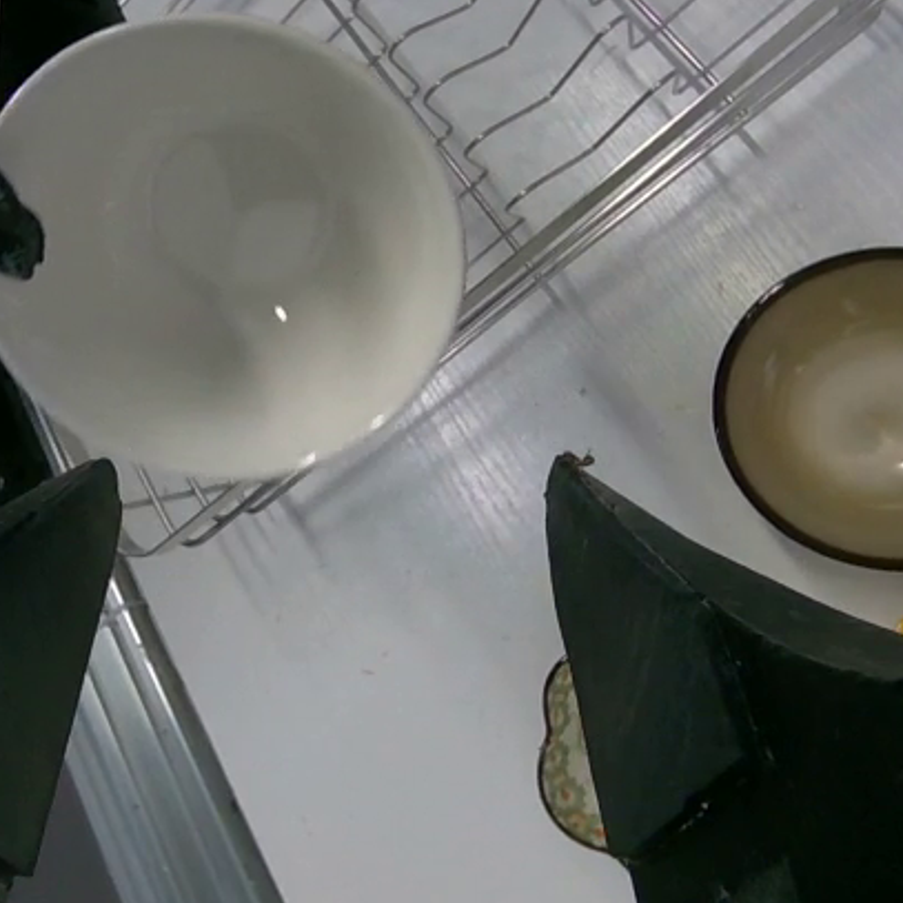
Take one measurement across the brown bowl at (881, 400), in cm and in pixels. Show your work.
Real size ≈ 11.2 cm
Edges: (883, 249), (883, 566)
Apparent size = 566 - 249 = 317 px
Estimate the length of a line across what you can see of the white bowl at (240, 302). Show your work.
Real size ≈ 11.0 cm
Edges: (187, 471), (254, 21)
Apparent size = √((254 - 187)² + (471 - 21)²) = 455 px
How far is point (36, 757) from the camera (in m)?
0.113
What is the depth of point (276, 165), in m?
0.218
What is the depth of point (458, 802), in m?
0.420
